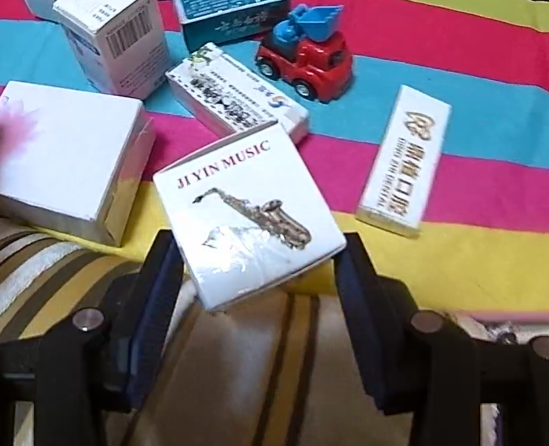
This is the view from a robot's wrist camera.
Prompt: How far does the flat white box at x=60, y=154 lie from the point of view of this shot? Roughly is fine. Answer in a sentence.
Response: By my estimate, the flat white box at x=60, y=154 is 174mm from the camera.

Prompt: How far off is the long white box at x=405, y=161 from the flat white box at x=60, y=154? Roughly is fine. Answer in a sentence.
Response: Going straight from the flat white box at x=60, y=154 to the long white box at x=405, y=161 covers 165mm.

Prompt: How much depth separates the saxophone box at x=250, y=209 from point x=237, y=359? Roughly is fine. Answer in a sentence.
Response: The additional distance from the camera to point x=237, y=359, beyond the saxophone box at x=250, y=209, is 29mm.

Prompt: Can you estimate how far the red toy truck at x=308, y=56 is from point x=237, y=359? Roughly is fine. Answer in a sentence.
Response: In the real scene, point x=237, y=359 and the red toy truck at x=308, y=56 are separated by 154mm, point to point.

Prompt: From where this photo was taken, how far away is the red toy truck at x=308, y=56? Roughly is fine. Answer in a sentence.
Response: The camera sees the red toy truck at x=308, y=56 at a depth of 207mm.

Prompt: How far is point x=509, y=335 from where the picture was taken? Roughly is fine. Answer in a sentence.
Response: From the lens, point x=509, y=335 is about 184mm away.

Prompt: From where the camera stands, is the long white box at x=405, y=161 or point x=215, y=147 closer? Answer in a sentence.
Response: Between the long white box at x=405, y=161 and point x=215, y=147, the one closer to the camera is point x=215, y=147.

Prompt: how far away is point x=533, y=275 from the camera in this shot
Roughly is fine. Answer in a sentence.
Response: Measured from the camera, point x=533, y=275 is 193mm away.

